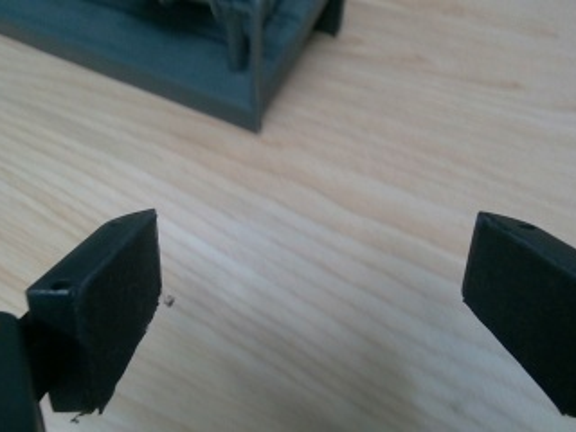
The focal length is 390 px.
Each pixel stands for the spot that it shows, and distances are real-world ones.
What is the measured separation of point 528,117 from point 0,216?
0.236 metres

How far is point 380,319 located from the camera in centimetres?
13.0

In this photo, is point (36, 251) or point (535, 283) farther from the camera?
point (36, 251)

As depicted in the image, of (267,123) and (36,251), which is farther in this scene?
(267,123)

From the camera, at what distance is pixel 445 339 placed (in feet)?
0.417

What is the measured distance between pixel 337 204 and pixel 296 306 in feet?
0.152

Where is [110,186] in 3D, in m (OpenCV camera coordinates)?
(-0.074, -0.012, 0.160)

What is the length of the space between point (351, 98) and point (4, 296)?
16.8 centimetres

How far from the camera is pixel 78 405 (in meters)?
0.063

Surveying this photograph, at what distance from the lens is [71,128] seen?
179 mm

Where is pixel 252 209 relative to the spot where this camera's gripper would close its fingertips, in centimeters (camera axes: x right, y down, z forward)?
(-1.8, -0.9, 4.2)

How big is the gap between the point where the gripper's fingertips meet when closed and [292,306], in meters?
0.031

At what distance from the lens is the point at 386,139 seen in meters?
0.178

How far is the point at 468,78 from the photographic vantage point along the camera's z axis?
205 mm

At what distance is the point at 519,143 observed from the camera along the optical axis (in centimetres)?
17.9

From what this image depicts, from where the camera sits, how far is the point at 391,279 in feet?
0.455

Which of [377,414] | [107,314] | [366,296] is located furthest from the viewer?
[366,296]

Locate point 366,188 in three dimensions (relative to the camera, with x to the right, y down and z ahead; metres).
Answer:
(0.032, -0.011, 0.162)

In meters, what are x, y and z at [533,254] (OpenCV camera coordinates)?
(0.044, 0.007, 0.072)

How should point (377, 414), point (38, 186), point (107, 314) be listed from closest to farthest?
point (107, 314) → point (377, 414) → point (38, 186)

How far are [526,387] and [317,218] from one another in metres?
0.085

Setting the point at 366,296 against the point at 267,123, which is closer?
the point at 366,296

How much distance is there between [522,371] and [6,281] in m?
0.174

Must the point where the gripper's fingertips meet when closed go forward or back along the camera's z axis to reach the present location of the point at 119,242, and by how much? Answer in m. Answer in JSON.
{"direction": "back", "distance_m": 0.040}

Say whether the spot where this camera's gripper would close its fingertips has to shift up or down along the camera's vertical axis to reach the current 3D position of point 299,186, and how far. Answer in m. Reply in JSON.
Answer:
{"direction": "up", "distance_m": 0.019}

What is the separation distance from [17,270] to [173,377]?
7.2 centimetres

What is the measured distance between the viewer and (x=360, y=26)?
23.4cm
